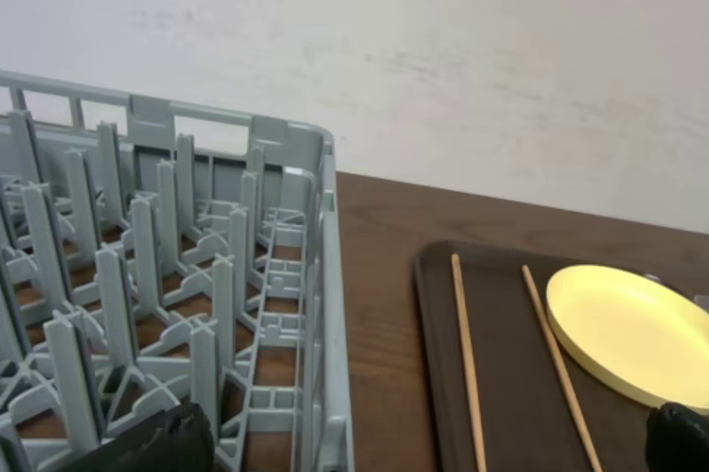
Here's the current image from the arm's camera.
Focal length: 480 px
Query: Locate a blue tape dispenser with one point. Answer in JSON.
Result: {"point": null}
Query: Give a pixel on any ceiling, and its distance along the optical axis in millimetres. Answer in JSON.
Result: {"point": null, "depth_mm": null}
